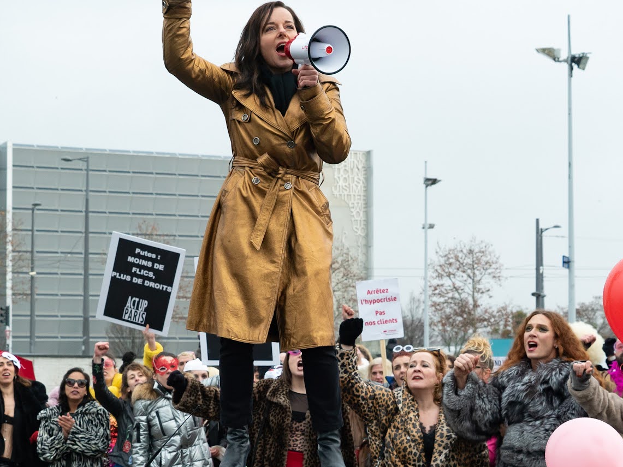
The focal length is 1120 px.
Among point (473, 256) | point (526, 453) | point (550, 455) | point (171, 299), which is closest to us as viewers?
point (550, 455)

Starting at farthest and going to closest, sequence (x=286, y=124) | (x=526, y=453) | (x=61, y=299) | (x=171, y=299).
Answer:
(x=61, y=299) > (x=171, y=299) > (x=526, y=453) > (x=286, y=124)

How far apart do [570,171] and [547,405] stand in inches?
946

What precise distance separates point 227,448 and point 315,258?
85 cm

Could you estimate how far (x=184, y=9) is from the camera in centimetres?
452

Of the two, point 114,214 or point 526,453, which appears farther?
point 114,214

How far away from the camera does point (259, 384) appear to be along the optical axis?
7.34m

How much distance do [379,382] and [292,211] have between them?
6.28 m

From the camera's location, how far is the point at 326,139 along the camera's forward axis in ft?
14.8

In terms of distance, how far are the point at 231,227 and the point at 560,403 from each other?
2.45m

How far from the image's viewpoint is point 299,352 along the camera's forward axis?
7.56 meters

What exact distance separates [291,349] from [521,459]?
2047mm

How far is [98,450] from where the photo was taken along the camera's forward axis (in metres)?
9.03

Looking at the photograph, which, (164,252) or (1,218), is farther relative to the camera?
(1,218)

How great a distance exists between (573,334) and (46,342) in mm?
70149

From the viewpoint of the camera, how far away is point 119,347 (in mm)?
58381

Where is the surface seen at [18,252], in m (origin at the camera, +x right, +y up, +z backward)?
(-15.69, -1.03, -59.11)

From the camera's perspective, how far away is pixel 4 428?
373 inches

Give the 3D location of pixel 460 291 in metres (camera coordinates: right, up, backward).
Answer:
(6.46, -2.53, -49.13)

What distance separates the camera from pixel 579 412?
6021 millimetres

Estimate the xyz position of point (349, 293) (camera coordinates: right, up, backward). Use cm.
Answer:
(201, -319, -5939)

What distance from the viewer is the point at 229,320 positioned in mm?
4385
